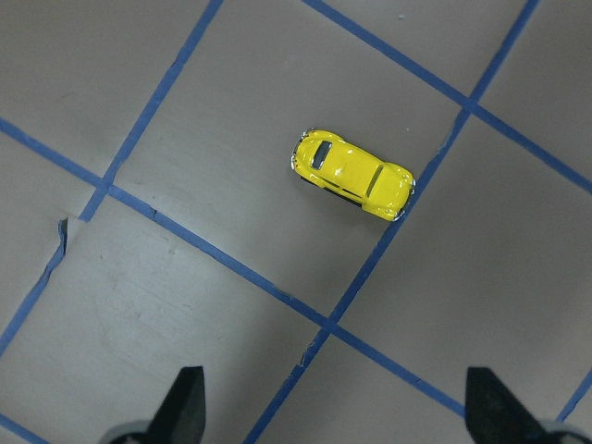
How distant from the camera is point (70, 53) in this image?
1.236 feet

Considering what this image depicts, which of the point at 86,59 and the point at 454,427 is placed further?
the point at 454,427

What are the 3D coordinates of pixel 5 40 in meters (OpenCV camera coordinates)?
(-0.257, -0.161, 0.374)

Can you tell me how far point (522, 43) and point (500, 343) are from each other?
28.1cm

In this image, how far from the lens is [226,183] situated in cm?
39.0

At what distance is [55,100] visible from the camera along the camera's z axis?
37.9 cm

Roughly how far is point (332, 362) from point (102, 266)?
0.230 m

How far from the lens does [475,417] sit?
13.6cm

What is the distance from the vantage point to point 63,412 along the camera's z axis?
397 mm

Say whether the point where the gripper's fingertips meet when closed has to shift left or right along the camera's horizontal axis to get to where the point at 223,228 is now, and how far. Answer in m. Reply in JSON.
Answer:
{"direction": "left", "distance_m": 0.081}

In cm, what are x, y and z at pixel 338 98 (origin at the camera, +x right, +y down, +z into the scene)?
(3.6, -11.4, 38.9)

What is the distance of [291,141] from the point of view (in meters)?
0.390

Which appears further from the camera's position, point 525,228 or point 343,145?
point 525,228

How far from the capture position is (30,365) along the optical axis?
393 millimetres

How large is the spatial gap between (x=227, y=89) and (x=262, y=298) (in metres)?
0.192

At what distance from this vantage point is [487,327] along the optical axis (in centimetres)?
40.7

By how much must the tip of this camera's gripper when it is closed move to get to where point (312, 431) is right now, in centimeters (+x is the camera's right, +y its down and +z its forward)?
(0.1, 14.0, 24.7)

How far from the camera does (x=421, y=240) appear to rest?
0.400m

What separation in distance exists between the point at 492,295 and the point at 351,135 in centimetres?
20.1

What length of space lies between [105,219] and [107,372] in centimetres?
14.1

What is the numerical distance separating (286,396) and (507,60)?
0.372 meters

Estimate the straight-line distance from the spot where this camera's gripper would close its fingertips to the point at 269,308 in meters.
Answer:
0.242

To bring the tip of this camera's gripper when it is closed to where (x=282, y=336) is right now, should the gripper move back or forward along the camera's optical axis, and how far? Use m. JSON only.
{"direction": "forward", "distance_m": 0.240}

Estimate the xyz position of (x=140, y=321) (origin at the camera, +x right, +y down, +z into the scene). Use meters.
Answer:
(-0.146, 0.090, 0.394)
